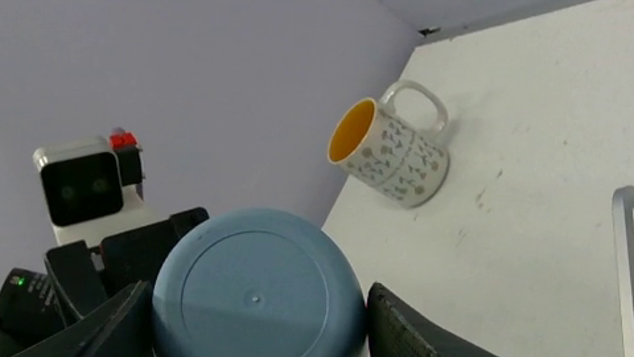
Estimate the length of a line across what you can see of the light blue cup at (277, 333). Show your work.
True size ≈ 5.2 cm
Opposite edges: (154, 336), (364, 331)
Size in pixels = √((364 − 154)² + (336 − 331)²) = 210 px
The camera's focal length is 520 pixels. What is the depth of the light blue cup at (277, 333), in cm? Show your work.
Distance from the camera = focal length × true size / size in pixels = 520 × 5.2 / 210 = 12.9 cm
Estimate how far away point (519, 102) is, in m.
0.56
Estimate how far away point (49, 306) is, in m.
0.28
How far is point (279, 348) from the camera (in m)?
0.12
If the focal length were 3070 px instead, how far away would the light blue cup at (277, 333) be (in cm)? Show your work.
Distance from the camera = focal length × true size / size in pixels = 3070 × 5.2 / 210 = 76.0 cm
